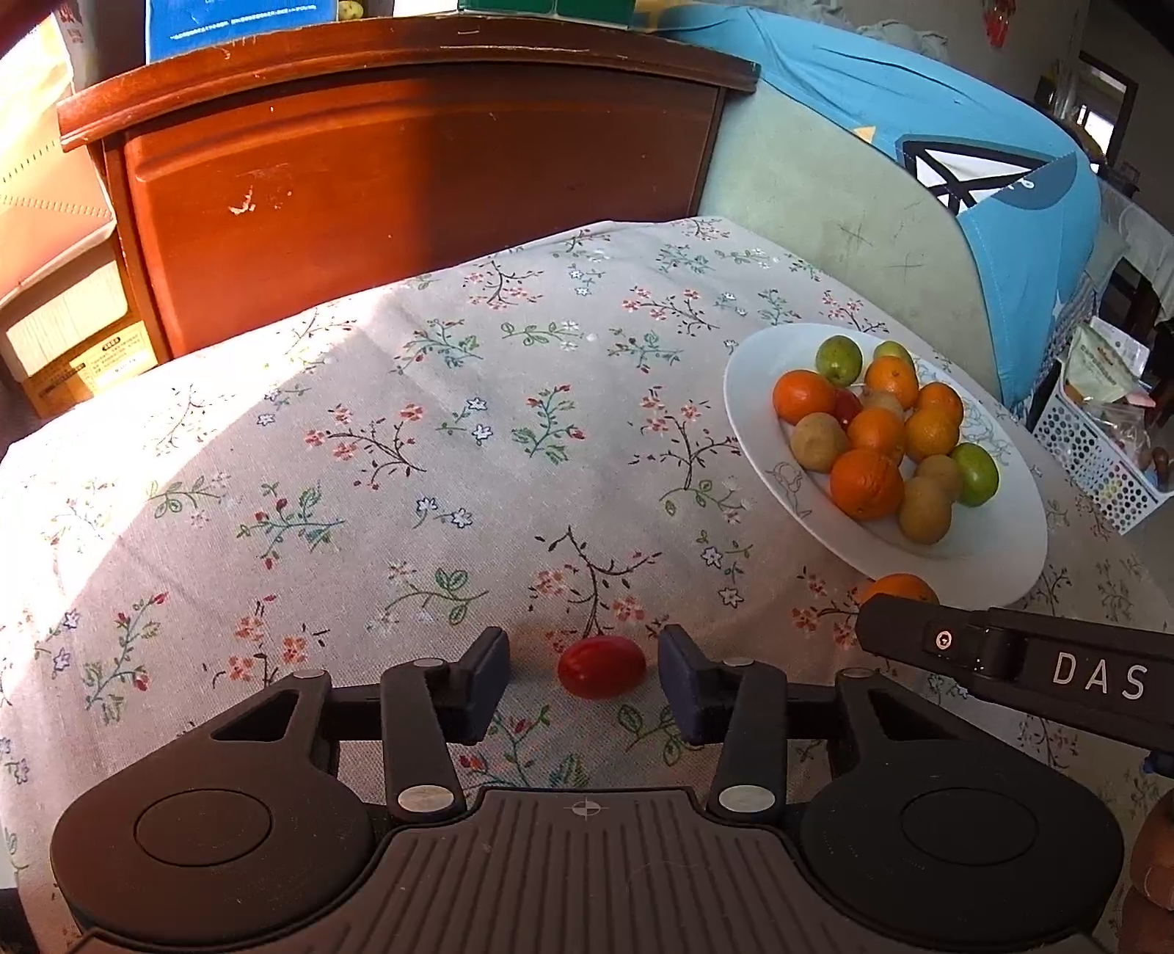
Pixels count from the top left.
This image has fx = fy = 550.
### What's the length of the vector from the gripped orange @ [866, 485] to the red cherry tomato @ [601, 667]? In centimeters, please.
13.4cm

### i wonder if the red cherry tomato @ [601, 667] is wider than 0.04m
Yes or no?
no

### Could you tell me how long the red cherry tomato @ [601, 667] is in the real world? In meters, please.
0.027m

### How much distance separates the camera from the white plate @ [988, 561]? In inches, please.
8.4in

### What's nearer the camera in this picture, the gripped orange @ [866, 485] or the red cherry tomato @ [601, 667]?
the red cherry tomato

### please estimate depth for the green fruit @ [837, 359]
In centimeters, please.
27.2cm

